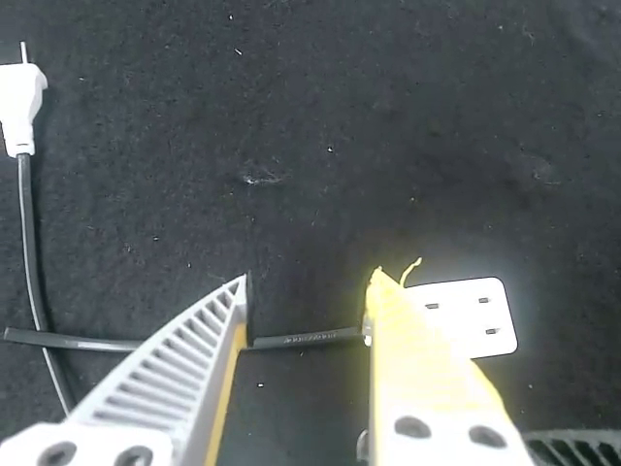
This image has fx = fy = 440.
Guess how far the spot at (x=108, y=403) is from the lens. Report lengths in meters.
0.078
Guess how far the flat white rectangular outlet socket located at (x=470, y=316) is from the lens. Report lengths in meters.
0.166
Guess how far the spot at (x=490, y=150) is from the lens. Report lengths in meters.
0.212
